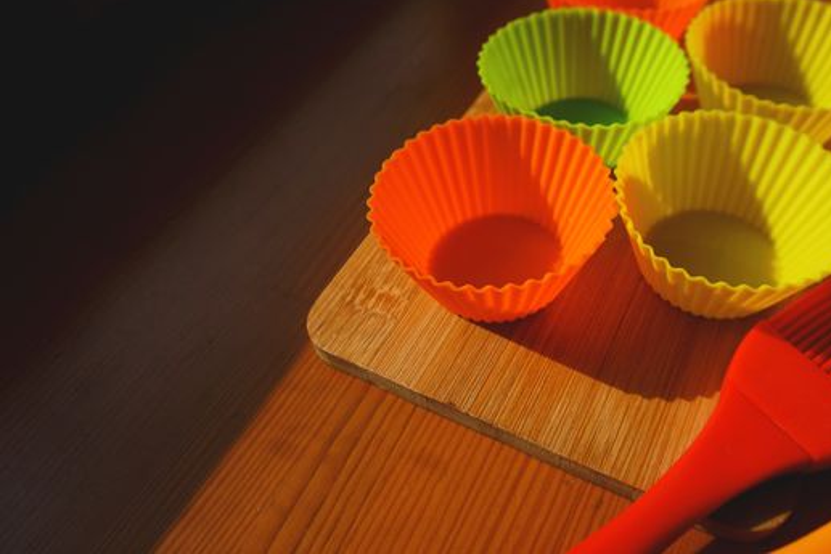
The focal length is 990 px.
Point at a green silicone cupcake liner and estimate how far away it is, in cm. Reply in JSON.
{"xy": [585, 73], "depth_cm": 33.1}
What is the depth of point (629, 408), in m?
0.260
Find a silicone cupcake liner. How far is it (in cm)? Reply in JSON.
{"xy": [733, 211], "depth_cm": 29.9}
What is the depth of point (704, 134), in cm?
28.8
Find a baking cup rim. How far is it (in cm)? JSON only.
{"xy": [741, 286], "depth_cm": 25.2}
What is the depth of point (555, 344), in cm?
27.1
